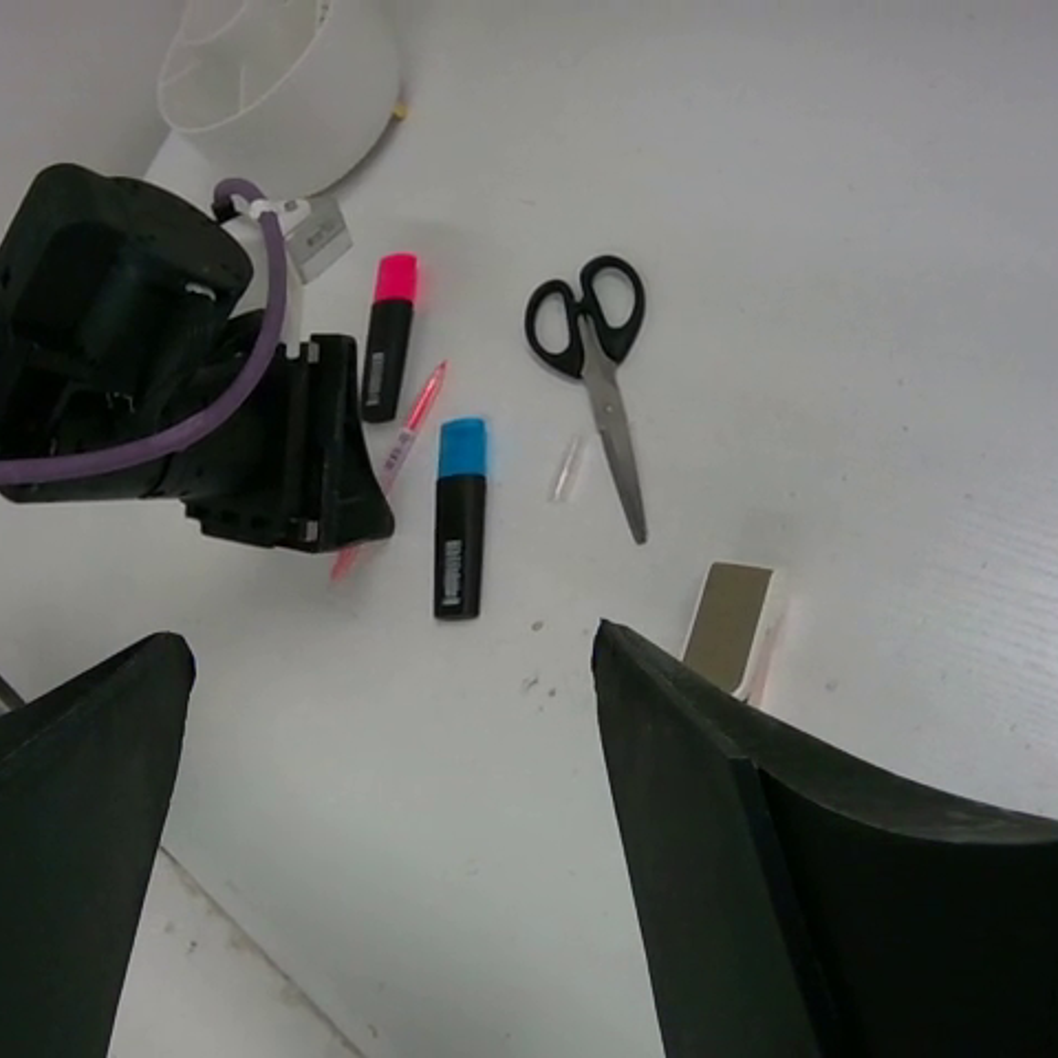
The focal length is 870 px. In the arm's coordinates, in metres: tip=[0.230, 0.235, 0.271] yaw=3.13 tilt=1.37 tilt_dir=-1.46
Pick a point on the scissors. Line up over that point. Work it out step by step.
Scissors: at (600, 347)
Spot straight below the gripper: (731, 823)
Offset right in the image ≈ -0.023 m
Offset up in the image ≈ 0.230 m
Image right, in the arm's axes = (cos(yaw), sin(yaw)) = (cos(3.13), sin(3.13)) = (-1.000, 0.012)
Image up, in the arm's axes = (-sin(yaw), cos(yaw)) = (-0.012, -1.000)
Move = offset right × image right + offset up × image up = -0.023 × (-1.000, 0.012) + 0.230 × (-0.012, -1.000) = (0.020, -0.230) m
New position = tip + move = (0.230, 0.235) + (0.020, -0.230) = (0.250, 0.005) m
Length of the move = √(0.020² + (-0.230)²) = 0.231 m
Already lined up (within 0.02 m)? 0.231 ≥ 0.02, so no
